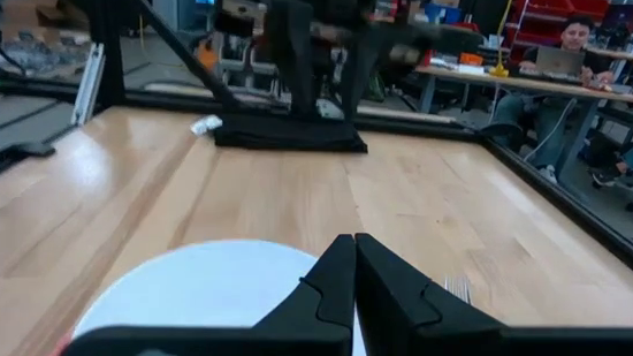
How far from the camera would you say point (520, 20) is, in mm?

It's roughly 3377mm from the lens.

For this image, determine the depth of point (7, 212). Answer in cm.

Maybe 36.4cm.

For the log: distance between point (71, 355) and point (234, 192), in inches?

About 16.9in apart.

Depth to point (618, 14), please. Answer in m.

Its depth is about 3.463m.

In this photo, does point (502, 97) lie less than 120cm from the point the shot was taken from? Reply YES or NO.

NO.

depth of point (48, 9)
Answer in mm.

The depth is 3899mm.

